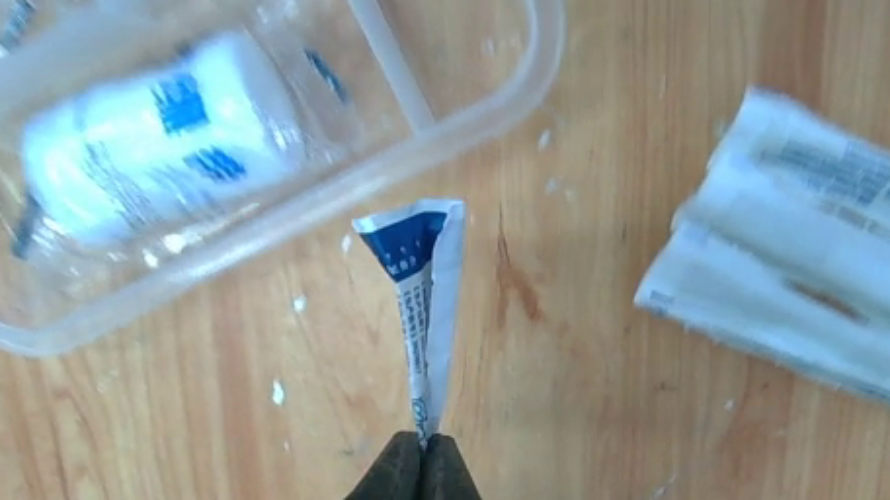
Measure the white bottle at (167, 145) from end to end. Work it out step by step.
Physical size ~ 5.9 cm
Edges: (32, 203), (289, 93)
Size in pixels = sqrt((289 - 32)**2 + (203 - 93)**2) = 280 px
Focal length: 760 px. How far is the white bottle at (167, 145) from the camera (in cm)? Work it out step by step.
Depth = focal length * physical size / size in pixels = 760 * 5.9 / 280 = 16.0 cm
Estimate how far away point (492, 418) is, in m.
0.204
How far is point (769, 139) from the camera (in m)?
0.169
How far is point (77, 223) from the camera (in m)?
0.160
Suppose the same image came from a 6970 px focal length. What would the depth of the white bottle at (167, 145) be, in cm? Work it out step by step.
Depth = focal length * physical size / size in pixels = 6970 * 5.9 / 280 = 146.9 cm
